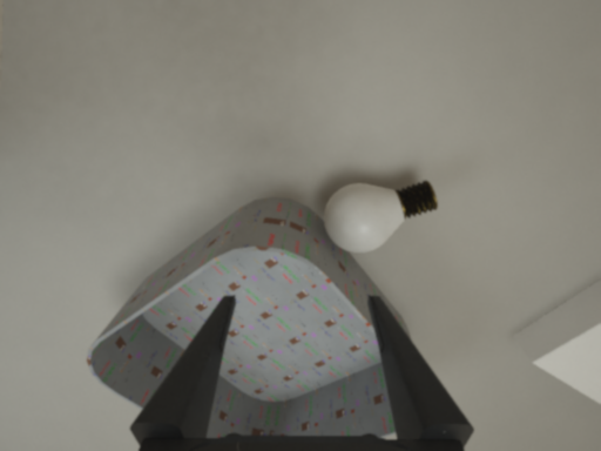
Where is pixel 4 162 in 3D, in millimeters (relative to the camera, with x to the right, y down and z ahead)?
(-268, -57, 260)

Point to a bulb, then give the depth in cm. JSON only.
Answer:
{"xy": [373, 213], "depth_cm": 21.2}

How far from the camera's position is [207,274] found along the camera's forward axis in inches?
12.17

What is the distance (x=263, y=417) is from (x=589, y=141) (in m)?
0.468

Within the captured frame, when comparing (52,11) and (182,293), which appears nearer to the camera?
(52,11)

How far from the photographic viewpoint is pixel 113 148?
0.250 metres

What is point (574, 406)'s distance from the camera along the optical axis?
0.400m

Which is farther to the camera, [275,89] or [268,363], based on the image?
[268,363]

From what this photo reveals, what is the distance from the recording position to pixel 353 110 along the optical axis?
227 millimetres

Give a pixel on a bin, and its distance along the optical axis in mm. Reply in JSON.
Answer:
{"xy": [274, 331], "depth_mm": 348}

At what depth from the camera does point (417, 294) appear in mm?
314

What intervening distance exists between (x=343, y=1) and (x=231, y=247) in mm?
183

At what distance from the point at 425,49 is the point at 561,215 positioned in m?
0.197

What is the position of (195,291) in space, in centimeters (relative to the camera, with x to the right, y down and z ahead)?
(-11.7, 7.4, 32.2)

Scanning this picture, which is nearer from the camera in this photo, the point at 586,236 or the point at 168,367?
the point at 586,236

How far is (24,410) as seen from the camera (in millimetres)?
466

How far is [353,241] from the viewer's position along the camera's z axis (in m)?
0.219

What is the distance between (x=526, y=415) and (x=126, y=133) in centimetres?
61.2

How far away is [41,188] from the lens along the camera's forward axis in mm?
271
